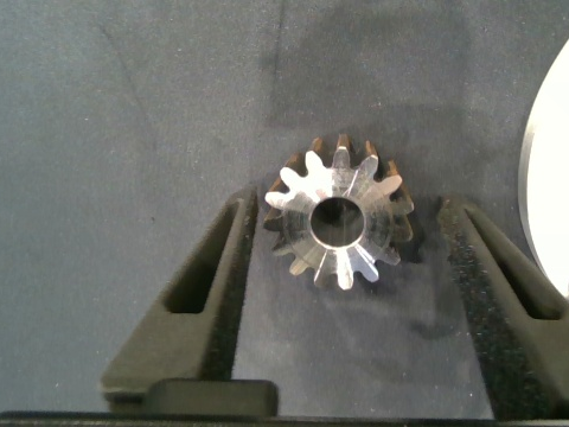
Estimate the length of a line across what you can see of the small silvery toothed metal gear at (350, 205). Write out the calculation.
Actual span ≈ 4.0 cm
Edge pixels: (291, 253), (396, 168)
Apparent span = √((396 - 291)² + (253 - 168)²) = 135 px
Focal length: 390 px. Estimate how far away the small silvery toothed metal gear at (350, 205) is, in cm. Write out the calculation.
Distance = focal length · actual span / apparent span = 390 · 4.0 / 135 = 11.6 cm
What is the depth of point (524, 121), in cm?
11.7
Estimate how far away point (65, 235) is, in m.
0.144
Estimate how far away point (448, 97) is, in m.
0.116
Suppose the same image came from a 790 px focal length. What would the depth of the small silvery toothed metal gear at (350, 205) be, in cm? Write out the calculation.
Distance = focal length · actual span / apparent span = 790 · 4.0 / 135 = 23.4 cm
